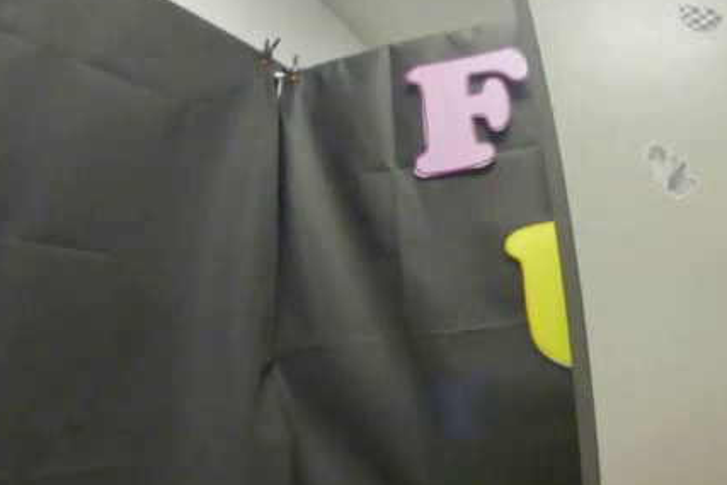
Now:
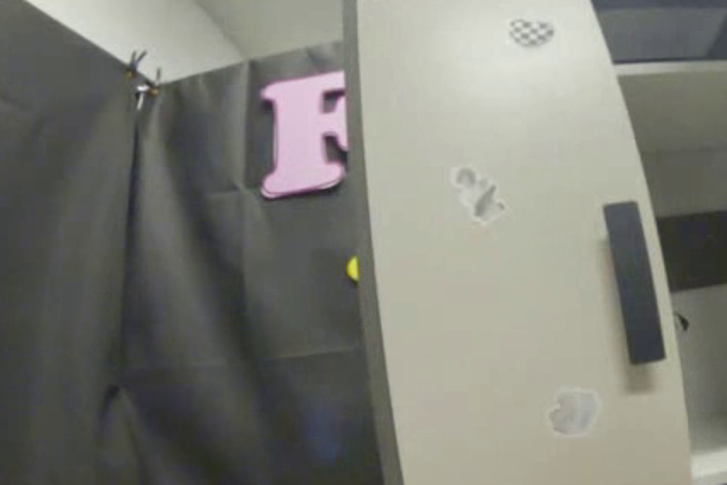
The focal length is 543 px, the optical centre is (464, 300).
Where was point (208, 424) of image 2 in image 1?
[363, 399]
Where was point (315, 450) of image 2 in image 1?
[471, 425]
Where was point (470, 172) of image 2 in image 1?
[661, 149]
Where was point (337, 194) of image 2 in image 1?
[492, 174]
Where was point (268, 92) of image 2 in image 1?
[412, 76]
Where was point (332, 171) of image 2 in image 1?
[484, 151]
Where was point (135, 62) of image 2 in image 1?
[269, 49]
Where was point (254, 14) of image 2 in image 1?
[377, 3]
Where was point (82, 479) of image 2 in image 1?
[233, 453]
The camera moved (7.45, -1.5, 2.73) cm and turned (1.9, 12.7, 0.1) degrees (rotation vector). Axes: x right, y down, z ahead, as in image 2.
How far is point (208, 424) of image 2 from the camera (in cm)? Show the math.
Match in image 1: (363, 399)
Lens distortion: too large to triangulate
Depth by eye: about 101.5 cm
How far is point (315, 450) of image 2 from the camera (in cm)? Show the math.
Match in image 1: (471, 425)
Lens distortion: too large to triangulate
Depth by eye: about 102.7 cm
